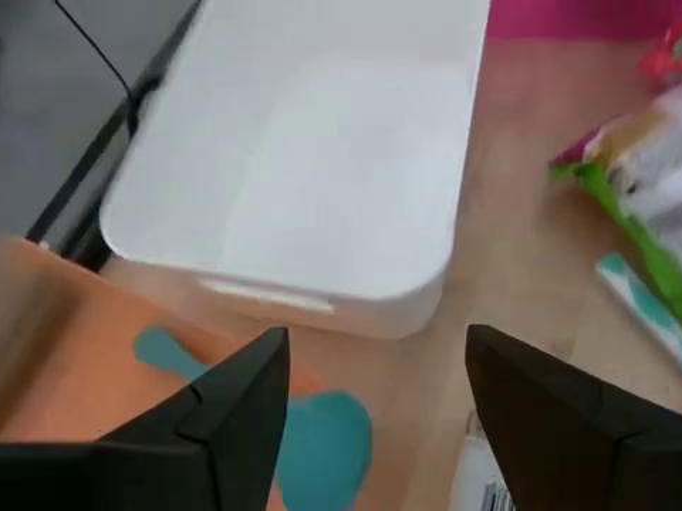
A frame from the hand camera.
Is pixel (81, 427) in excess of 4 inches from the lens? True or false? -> True.
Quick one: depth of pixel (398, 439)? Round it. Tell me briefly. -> Looks like 8 inches.
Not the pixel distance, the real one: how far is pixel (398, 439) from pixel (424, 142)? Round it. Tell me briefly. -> It comes to 6 inches.
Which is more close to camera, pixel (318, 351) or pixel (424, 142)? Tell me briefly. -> The closer one is pixel (318, 351).
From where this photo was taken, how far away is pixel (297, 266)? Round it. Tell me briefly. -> I'd estimate 10 inches.
